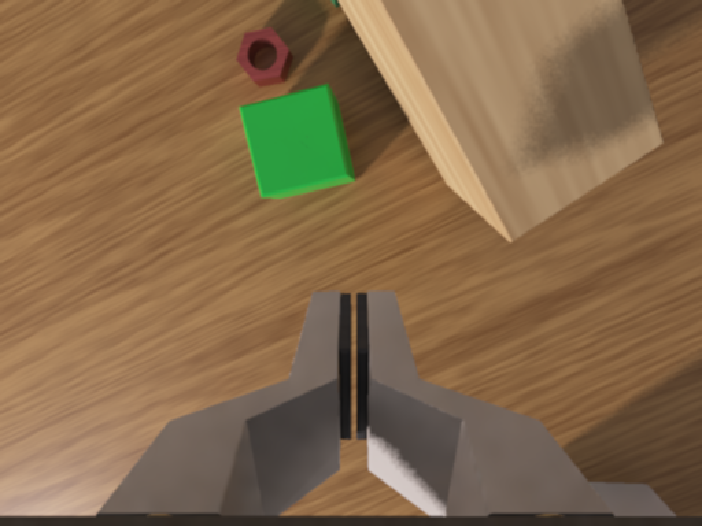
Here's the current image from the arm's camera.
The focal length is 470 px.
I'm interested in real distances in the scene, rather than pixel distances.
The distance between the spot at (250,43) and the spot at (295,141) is 4.5 cm.
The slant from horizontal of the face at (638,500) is 90°.
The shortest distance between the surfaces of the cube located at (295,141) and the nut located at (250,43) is 1.1 cm.
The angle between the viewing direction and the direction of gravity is 9°.
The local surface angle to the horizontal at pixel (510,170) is 26°.
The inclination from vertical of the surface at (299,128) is 90°.
